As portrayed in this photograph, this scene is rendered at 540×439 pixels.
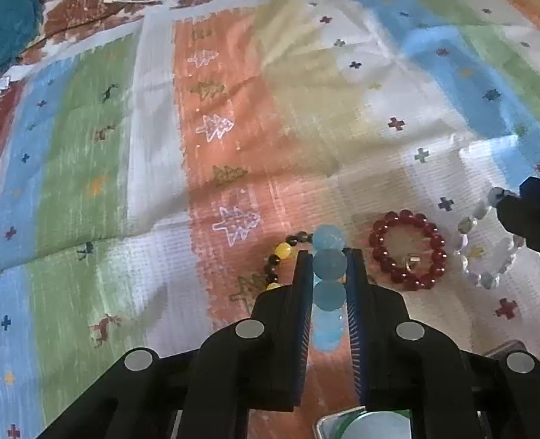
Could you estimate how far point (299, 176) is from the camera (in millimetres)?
342

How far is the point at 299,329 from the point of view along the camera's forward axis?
85 mm

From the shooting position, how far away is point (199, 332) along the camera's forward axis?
0.907 feet

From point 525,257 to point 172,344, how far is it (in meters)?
0.314

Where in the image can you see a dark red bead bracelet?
[407,250]

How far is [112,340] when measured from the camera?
11.00 inches

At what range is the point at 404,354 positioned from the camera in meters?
0.073

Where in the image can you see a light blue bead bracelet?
[328,286]

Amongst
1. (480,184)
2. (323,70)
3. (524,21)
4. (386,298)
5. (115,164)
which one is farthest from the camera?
(524,21)

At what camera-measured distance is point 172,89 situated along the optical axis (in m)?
0.432

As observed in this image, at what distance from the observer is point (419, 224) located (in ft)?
0.995

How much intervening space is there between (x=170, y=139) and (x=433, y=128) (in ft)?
0.970

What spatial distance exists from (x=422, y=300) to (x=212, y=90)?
1.110 feet

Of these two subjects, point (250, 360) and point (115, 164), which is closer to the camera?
point (250, 360)

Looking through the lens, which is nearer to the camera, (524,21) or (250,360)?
(250,360)

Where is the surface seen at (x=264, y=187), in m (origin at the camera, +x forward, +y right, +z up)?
(0.336, -0.005, 0.030)

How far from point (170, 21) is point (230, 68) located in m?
0.200

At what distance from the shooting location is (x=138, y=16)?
0.556m

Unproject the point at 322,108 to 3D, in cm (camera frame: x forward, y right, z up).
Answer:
(38.9, 5.8, 12.5)
